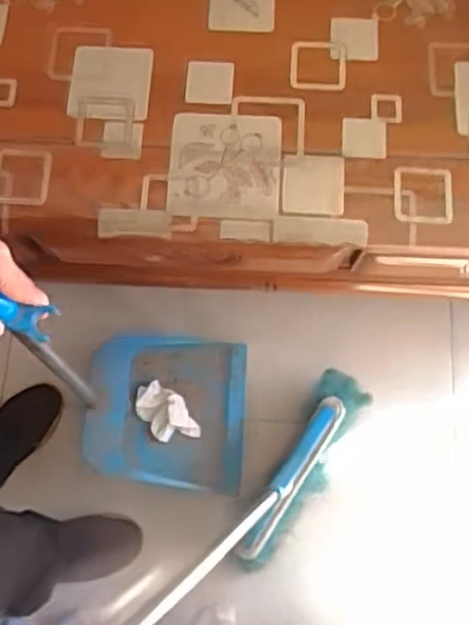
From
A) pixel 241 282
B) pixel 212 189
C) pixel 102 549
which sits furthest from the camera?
pixel 102 549

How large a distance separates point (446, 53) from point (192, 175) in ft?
1.144

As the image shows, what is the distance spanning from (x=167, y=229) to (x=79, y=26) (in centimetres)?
29.4

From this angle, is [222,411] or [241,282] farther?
[222,411]

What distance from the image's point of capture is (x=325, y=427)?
1107mm

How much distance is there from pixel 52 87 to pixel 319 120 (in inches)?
13.14

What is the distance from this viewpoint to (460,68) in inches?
32.14

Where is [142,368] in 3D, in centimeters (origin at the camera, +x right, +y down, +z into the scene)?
(-15.2, 8.8, 117.9)

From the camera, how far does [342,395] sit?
1.157 metres

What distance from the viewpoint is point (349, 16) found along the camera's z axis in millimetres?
828

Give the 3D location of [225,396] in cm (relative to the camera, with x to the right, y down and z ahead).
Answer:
(-1.5, 13.7, 121.9)

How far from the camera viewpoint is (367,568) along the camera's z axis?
116.9 centimetres

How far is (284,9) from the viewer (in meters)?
0.835

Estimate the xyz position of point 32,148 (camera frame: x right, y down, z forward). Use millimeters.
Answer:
(-243, -196, 816)

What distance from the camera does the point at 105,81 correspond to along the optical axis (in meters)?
0.829

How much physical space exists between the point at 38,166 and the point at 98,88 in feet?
0.398

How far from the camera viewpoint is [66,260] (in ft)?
3.155

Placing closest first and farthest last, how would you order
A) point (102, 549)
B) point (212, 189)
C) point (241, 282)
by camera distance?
1. point (212, 189)
2. point (241, 282)
3. point (102, 549)

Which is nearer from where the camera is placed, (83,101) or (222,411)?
(83,101)

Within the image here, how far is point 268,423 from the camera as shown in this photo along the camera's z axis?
1267mm

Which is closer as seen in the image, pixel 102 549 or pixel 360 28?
pixel 360 28

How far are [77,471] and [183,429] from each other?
0.198 m

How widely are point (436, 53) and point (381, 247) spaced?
253 millimetres
